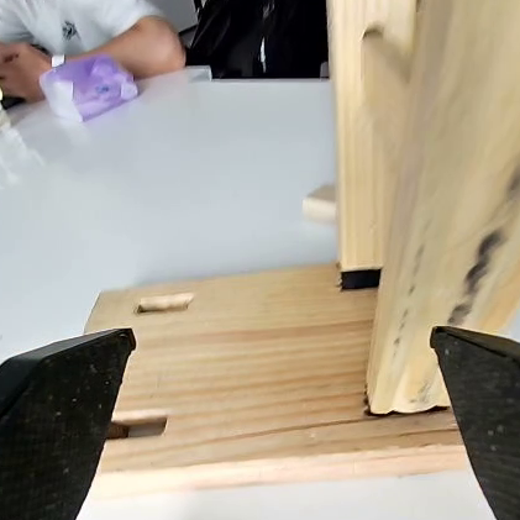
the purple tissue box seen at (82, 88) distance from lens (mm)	587
